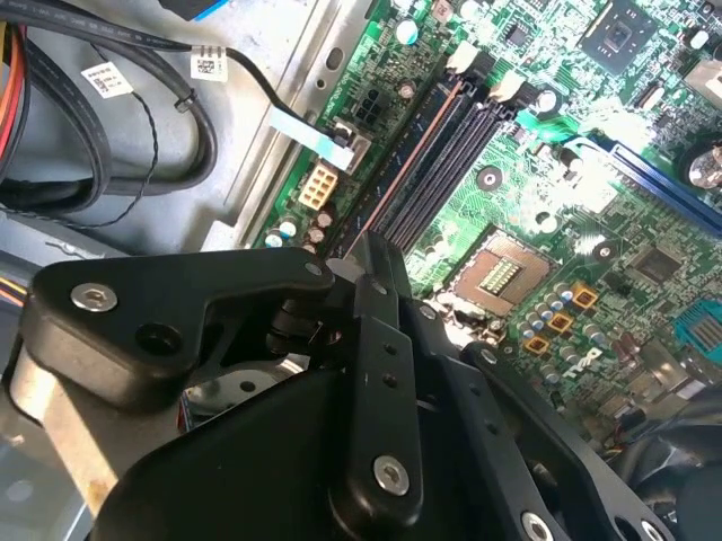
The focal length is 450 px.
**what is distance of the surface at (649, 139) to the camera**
19.5 centimetres

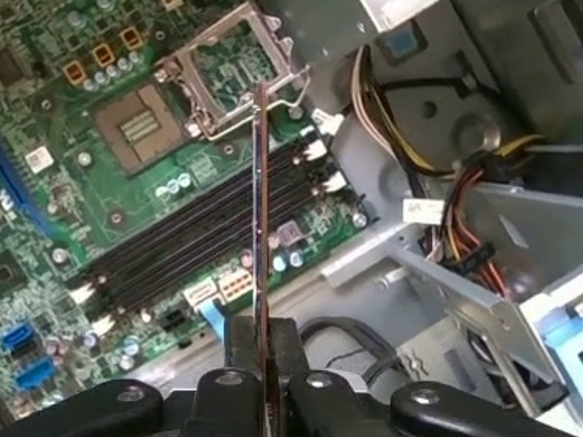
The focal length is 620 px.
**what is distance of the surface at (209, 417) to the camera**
10.2 centimetres

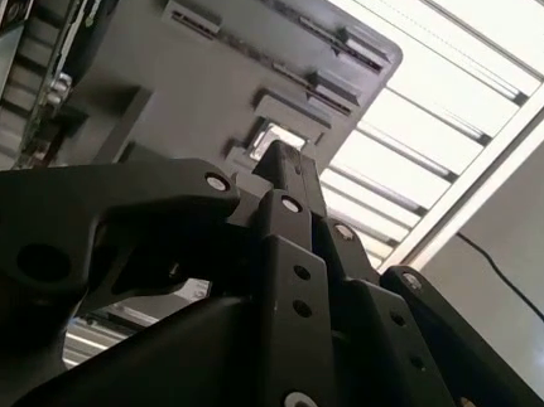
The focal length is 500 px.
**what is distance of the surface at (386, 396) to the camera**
7.6 centimetres

